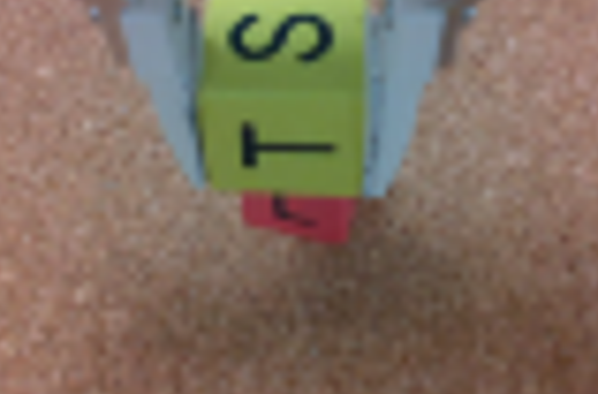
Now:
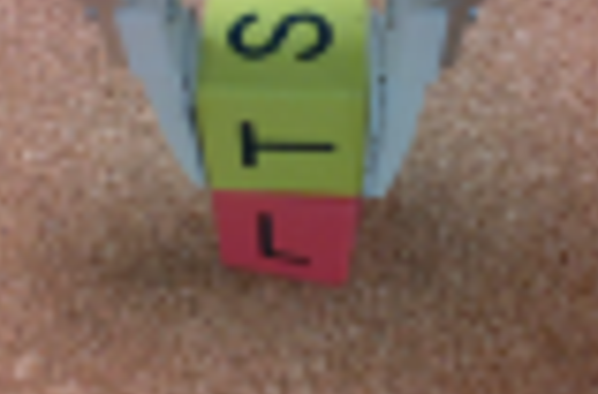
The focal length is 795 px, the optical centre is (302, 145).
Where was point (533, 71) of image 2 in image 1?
[520, 76]
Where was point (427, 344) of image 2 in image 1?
[408, 300]
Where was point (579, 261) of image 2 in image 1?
[541, 239]
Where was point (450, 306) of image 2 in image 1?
[430, 271]
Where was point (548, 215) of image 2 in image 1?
[520, 200]
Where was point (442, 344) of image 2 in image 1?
[421, 301]
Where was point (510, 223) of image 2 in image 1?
[487, 205]
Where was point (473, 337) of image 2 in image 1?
[446, 296]
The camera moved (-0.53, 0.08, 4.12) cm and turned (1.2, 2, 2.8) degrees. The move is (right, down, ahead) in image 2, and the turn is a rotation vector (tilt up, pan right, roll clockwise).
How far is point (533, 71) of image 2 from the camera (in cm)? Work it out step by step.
In image 1: (520, 76)
Lens distortion: small
With the camera's turn undone = (520, 76) rotated by (-1.2, -2, -2.8) degrees = (487, 84)
Shift in x = 487 − 533 = -46 px
Pixels from centre = 487 − 302 = 185 px
Depth = (focal length × move right − pixels from centre × move ahead) ÷ shift = (795 × (-0.53) − 185 × 4.12) ÷ (-46) = (-421.35 − 762.2) ÷ (-46) = -1183.55 ÷ (-46) = 25.7 cm
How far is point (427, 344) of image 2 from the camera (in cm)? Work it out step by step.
In image 1: (408, 300)
Lens distortion: small
With the camera's turn undone = (408, 300) rotated by (-1.2, -2, -2.8) degrees = (388, 312)
Shift in x = 388 − 427 = -39 px
Pixels from centre = 388 − 302 = 86 px
Depth = (focal length × move right − pixels from centre × move ahead) ÷ shift = (795 × (-0.53) − 86 × 4.12) ÷ (-39) = (-421.35 − 354.32) ÷ (-39) = -775.67 ÷ (-39) = 19.9 cm
